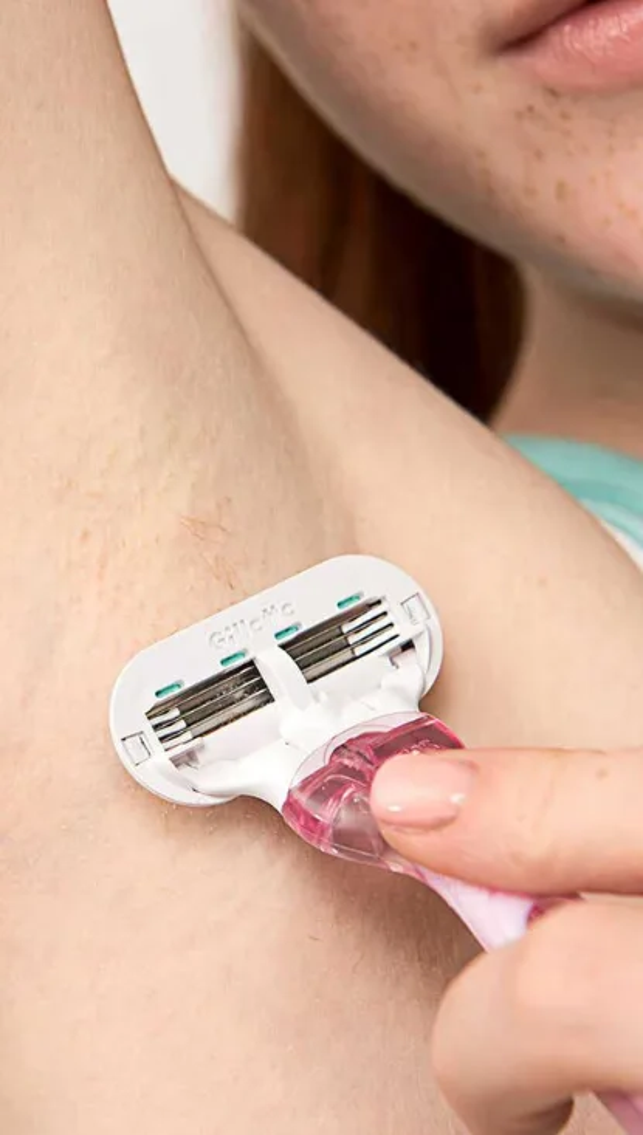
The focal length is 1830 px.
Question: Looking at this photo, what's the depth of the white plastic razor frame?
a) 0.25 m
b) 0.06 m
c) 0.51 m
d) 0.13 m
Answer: a

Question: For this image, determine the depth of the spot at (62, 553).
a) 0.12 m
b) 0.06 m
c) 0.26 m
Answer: c

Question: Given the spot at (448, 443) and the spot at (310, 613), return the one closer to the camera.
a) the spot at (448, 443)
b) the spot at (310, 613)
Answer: b

